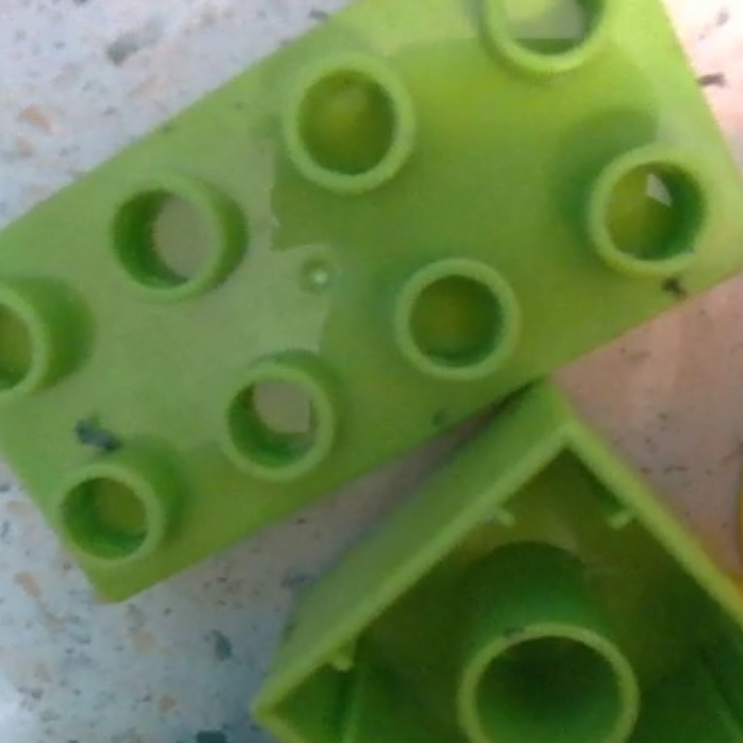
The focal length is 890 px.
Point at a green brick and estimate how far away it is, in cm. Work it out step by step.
Position in the image: (481, 173)
Edges: (243, 77), (435, 431)
Span in pixels = sqrt((435 - 243)^2 + (431 - 77)^2) = 403 px
Actual span: about 3.1 cm
Distance = focal length * actual span / span in pixels = 890 * 3.1 / 403 = 6.8 cm
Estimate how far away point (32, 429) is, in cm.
7.3
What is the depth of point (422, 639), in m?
0.076
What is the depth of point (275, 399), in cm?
7.3
